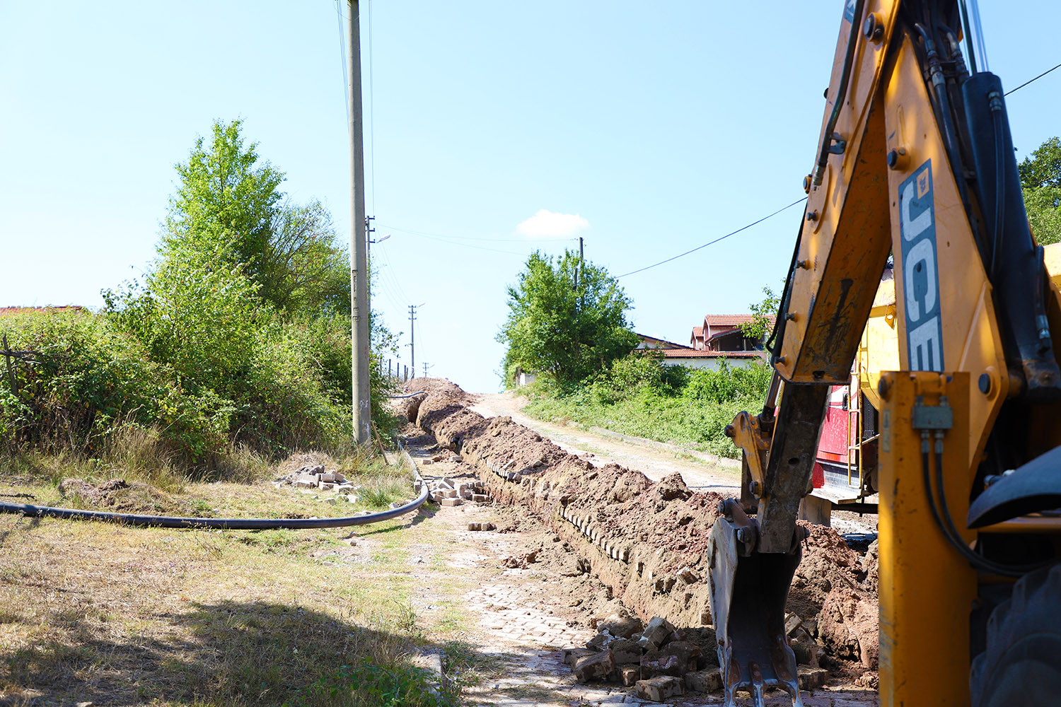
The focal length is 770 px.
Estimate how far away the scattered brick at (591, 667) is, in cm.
501.2
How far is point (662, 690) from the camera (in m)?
4.676
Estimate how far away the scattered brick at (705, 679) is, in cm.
484.4
